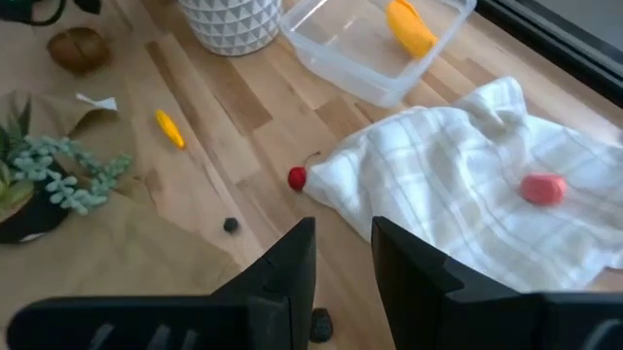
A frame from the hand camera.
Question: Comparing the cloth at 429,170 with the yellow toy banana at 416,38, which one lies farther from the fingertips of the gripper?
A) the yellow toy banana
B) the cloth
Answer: A)

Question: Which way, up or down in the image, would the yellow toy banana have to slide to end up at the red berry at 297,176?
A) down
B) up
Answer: A)

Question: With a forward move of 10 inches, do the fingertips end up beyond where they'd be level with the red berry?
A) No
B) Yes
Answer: B)

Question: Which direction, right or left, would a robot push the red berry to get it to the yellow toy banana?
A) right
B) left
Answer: A)

